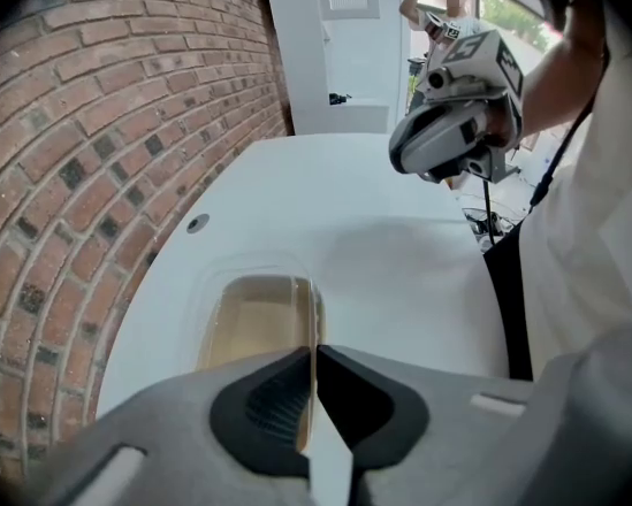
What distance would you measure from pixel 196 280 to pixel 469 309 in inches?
15.73

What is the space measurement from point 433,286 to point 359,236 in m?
0.13

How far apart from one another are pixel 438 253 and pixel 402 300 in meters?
0.10

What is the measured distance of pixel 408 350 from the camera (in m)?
0.16

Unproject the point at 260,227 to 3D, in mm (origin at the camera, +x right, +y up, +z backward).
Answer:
(-97, 47, -299)

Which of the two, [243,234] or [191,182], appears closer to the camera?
[243,234]

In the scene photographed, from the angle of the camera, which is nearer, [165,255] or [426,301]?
[426,301]

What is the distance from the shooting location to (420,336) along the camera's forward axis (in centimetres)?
16.8

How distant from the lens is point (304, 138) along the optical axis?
0.55 metres

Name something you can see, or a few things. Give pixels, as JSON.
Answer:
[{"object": "tray", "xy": [254, 322]}]

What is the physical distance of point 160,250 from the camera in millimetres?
313

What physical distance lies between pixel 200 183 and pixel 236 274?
355mm

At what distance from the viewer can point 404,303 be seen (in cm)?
19.4

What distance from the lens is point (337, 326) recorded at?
0.616ft

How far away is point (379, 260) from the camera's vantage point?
234 millimetres

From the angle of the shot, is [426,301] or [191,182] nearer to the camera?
[426,301]

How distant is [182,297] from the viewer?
22.8cm

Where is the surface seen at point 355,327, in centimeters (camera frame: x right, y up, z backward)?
(4.5, -8.4, -18.5)
